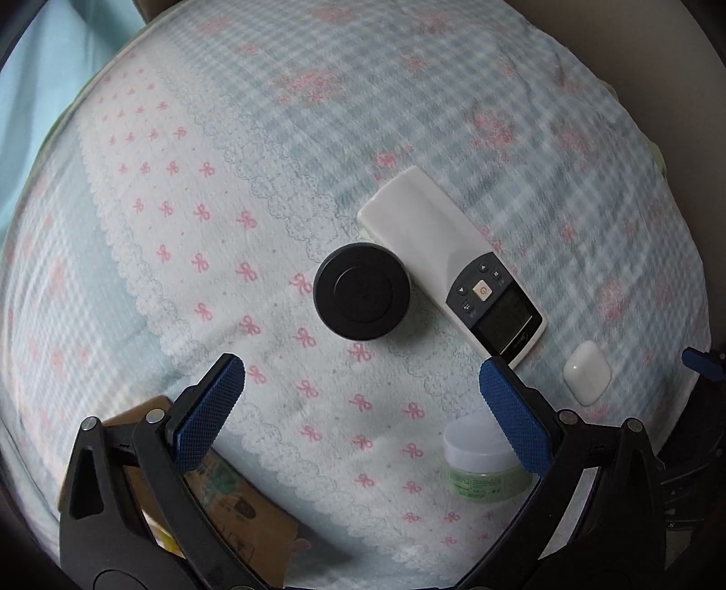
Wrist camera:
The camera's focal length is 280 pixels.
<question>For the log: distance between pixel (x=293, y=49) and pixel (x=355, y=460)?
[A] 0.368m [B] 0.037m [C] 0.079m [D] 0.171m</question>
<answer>A</answer>
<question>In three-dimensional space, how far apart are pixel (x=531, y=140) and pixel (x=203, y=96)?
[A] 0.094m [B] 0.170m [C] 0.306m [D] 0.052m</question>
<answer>C</answer>
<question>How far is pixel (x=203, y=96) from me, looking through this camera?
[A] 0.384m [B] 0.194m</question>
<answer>B</answer>
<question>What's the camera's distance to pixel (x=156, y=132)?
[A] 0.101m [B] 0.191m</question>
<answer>B</answer>
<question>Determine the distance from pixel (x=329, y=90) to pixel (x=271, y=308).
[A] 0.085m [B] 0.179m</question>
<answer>B</answer>
